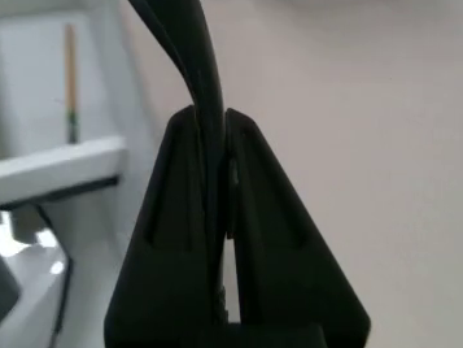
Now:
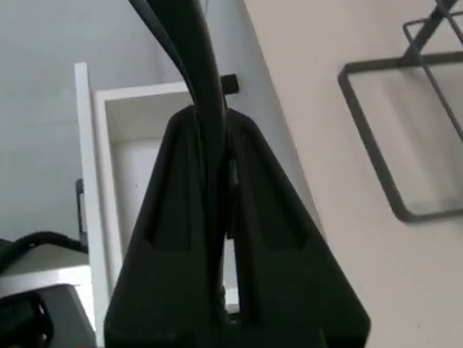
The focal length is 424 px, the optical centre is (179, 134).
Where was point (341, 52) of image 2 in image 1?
out of view
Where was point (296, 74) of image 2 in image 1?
out of view
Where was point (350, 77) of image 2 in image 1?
out of view
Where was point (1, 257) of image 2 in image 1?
out of view
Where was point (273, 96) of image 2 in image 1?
out of view
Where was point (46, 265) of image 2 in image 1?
out of view
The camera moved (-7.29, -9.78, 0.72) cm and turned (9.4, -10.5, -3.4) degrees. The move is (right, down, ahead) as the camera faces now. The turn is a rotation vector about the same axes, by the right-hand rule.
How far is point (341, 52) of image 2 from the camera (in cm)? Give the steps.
Match in image 1: out of view, so can't triangulate
Depth by eye: about 33.1 cm
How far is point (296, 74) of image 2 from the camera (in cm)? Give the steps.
Match in image 1: out of view, so can't triangulate
Depth by eye: about 31.8 cm
